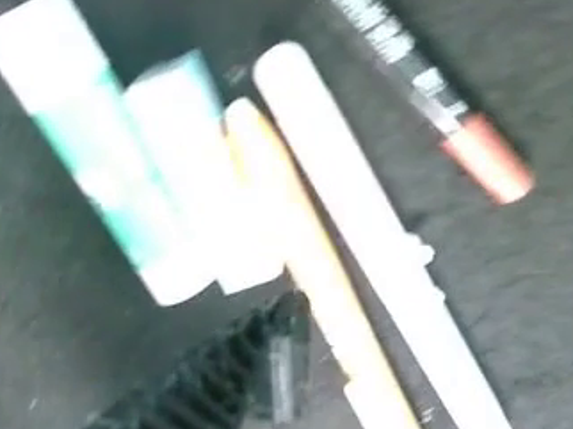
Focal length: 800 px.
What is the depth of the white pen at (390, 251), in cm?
22.9
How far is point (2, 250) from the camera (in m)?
0.230
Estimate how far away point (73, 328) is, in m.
0.241
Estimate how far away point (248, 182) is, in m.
0.213
